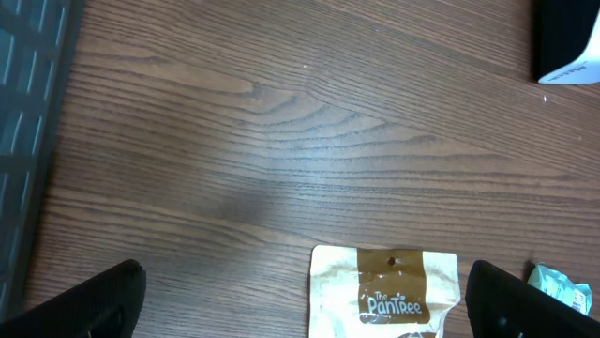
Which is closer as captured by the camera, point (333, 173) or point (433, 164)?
point (333, 173)

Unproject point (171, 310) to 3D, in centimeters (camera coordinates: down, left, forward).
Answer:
(12.0, 11.1, 25.9)

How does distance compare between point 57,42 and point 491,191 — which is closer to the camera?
point 57,42

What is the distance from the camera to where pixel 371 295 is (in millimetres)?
276

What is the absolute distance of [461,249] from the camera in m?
0.316

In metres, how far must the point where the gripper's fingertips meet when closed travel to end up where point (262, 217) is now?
0.182

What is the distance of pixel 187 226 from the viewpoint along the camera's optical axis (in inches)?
10.27

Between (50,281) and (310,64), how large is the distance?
0.927 feet

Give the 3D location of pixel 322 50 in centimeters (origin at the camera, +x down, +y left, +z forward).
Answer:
(-11.1, -2.1, 28.4)

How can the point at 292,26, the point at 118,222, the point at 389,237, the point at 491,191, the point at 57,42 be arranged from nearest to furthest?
the point at 57,42, the point at 118,222, the point at 292,26, the point at 389,237, the point at 491,191

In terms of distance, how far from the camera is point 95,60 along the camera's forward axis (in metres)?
0.245

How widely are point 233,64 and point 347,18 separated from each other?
0.117 m

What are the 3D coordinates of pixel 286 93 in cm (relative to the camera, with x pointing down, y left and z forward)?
(-6.9, 1.3, 27.7)

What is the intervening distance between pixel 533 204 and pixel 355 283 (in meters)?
0.226

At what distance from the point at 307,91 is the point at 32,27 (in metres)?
0.192

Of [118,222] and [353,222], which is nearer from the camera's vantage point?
[118,222]

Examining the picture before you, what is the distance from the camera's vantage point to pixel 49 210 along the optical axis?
0.239 m

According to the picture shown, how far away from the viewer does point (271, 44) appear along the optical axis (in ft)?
0.898

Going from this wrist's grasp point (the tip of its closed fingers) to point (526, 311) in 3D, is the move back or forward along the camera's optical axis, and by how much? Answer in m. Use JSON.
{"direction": "back", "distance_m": 0.029}

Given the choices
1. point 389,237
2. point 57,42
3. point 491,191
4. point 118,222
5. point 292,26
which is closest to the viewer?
point 57,42

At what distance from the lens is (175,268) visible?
259 mm

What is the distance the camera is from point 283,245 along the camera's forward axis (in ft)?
0.913

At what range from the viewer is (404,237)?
303mm

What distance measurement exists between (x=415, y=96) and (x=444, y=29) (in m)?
0.078

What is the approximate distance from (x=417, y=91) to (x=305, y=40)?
0.122m

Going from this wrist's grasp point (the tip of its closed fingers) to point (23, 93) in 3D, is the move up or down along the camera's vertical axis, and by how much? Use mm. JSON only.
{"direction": "up", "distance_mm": 77}

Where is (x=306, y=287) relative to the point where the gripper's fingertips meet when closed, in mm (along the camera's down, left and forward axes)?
(76, -6, 188)
